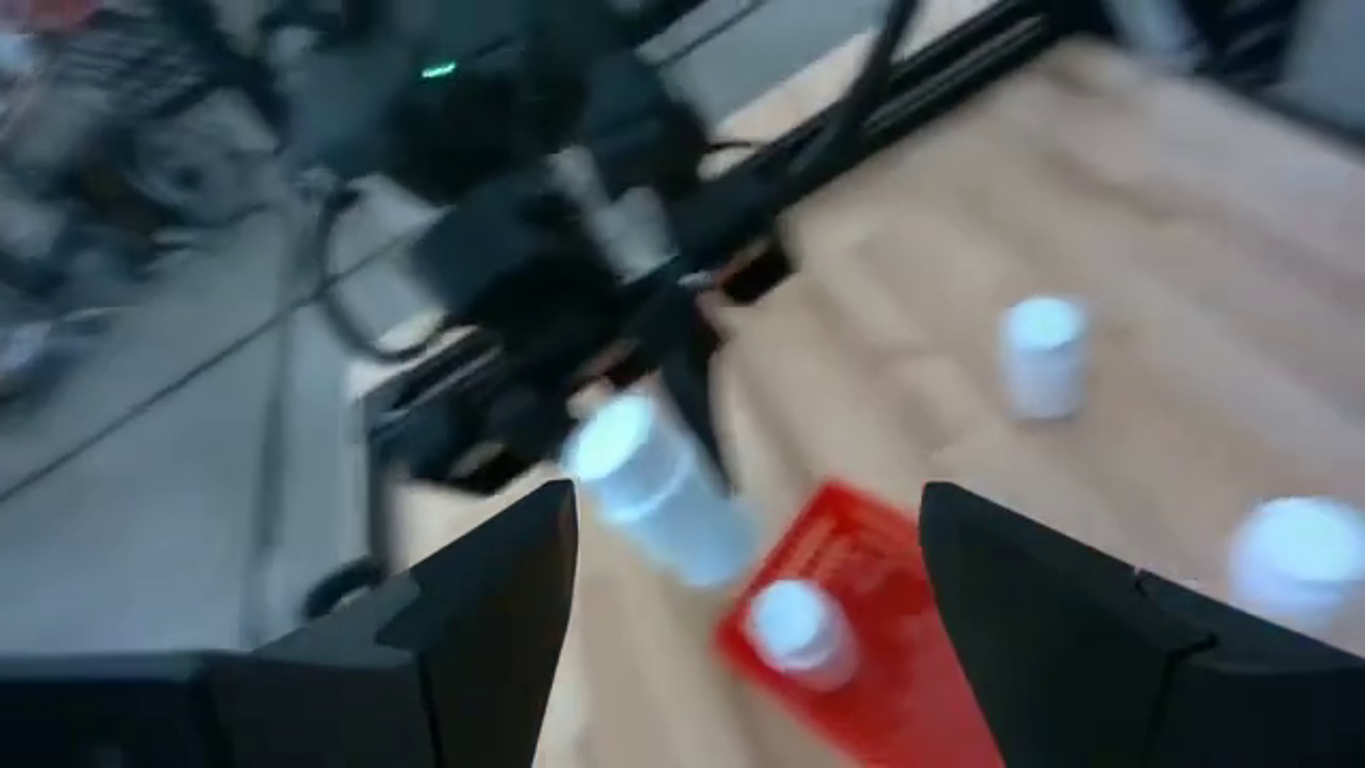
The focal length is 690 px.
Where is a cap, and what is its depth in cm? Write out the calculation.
Pixel: (628, 451)
Endpoints: (593, 491), (668, 416)
Apparent size = sqrt((668 - 593)^2 + (491 - 416)^2) = 106 px
Actual size ≈ 3.5 cm
Distance = focal length * actual size / apparent size = 690 * 3.5 / 106 = 22.8 cm
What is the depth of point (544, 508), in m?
0.09
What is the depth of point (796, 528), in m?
0.38
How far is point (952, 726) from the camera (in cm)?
34.0
